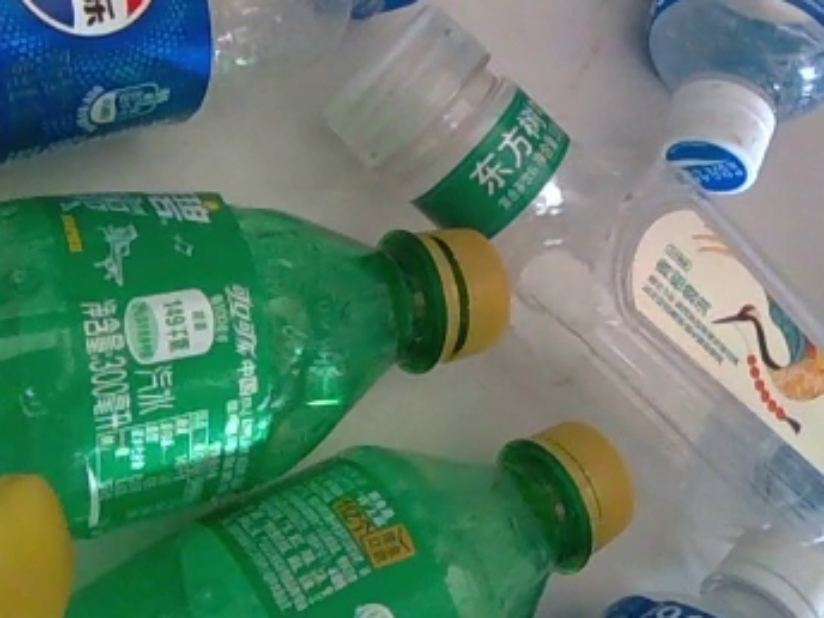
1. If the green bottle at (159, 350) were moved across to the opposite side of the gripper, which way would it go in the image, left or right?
Right.
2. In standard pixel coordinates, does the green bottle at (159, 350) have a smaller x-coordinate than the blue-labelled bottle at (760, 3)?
Yes.
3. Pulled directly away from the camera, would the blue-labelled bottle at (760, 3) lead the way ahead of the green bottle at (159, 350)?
Yes.
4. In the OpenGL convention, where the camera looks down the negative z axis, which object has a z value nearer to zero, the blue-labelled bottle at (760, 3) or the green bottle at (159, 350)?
The green bottle.
